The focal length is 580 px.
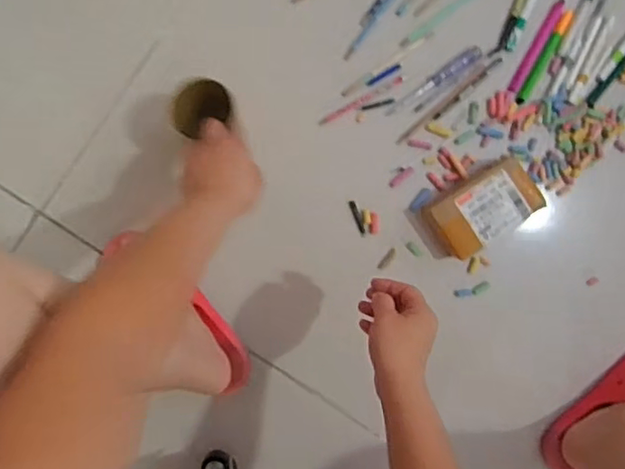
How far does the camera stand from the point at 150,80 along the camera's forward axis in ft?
2.534

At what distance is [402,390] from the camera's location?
51.5cm

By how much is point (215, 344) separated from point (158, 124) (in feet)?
0.977

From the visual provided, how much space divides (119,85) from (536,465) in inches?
30.84

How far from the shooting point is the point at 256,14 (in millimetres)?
786

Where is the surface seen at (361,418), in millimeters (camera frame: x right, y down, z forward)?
(66, 248, 785)

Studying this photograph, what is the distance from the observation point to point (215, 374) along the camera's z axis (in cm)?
70.5

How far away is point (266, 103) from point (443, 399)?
49.0 centimetres

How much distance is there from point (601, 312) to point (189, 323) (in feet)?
1.983

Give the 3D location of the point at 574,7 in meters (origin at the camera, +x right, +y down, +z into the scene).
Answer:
(0.367, -0.317, 0.815)

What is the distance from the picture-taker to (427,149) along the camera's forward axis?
2.625ft

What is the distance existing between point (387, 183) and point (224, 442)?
1.354ft

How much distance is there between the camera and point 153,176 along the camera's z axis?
29.92 inches

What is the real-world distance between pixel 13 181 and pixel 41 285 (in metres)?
0.448

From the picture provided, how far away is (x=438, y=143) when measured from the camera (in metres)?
0.803

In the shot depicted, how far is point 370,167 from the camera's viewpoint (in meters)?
0.790

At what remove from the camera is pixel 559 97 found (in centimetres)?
80.9

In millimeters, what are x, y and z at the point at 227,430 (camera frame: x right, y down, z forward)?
(-115, 264, 782)
